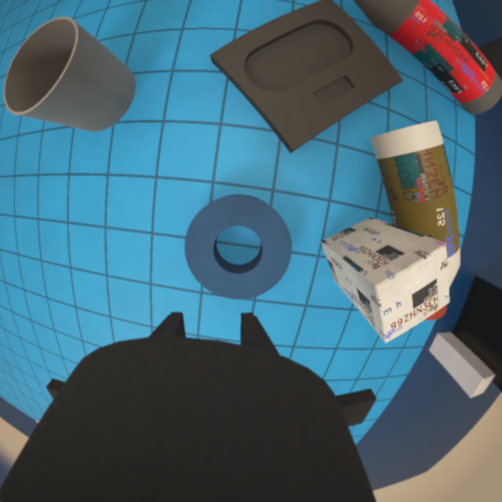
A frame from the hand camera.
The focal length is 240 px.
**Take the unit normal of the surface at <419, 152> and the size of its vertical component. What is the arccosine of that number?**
27 degrees

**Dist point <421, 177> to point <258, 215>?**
10.6 cm

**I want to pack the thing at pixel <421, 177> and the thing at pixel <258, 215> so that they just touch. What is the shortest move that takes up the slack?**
7.6 cm

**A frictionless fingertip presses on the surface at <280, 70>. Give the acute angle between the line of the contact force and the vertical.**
0 degrees

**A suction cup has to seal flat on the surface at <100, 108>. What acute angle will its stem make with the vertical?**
89 degrees

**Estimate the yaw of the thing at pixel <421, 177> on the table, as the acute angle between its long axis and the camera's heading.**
16 degrees

